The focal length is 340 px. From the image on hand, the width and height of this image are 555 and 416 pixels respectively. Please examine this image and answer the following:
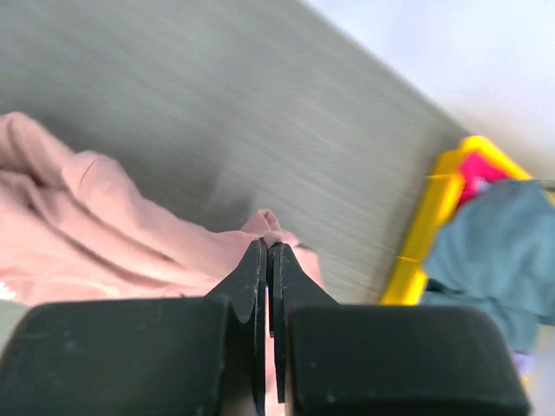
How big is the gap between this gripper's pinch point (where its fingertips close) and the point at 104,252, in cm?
15.8

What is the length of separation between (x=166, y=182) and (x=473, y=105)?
41.7cm

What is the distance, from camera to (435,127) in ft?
1.636

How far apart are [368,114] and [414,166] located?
0.103 meters

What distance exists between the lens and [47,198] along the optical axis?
248 mm

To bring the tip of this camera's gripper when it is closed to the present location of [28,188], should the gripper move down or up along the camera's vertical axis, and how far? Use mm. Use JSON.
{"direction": "up", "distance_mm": 32}

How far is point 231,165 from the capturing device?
0.388m

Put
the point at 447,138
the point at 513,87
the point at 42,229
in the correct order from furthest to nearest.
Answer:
the point at 447,138 → the point at 513,87 → the point at 42,229

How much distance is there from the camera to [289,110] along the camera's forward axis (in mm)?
414

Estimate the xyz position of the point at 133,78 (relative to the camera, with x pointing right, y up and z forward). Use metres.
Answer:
(-0.151, 0.134, 0.348)

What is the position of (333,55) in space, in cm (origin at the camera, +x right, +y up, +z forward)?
(7.0, 19.6, 43.5)

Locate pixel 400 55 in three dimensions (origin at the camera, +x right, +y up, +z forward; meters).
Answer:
(0.158, 0.197, 0.438)

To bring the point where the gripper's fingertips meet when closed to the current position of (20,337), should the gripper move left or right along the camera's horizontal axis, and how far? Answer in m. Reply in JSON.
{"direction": "left", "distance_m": 0.022}

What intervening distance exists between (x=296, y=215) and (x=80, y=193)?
0.243 meters

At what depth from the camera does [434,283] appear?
0.438 meters

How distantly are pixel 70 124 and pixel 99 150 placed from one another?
0.114 ft

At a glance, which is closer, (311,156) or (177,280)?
(177,280)

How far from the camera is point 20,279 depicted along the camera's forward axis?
25.4cm

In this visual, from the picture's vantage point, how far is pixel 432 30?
37.9cm

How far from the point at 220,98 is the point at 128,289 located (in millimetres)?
228

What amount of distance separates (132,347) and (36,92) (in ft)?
1.241

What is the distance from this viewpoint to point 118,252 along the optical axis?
247 millimetres

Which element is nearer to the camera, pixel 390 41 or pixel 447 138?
pixel 390 41

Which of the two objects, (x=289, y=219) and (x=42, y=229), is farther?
(x=289, y=219)

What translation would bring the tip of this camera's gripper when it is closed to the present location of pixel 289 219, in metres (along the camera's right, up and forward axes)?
(0.015, 0.003, 0.265)

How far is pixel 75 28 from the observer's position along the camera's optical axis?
1.077 ft

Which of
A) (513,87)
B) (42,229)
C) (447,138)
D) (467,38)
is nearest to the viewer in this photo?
(42,229)
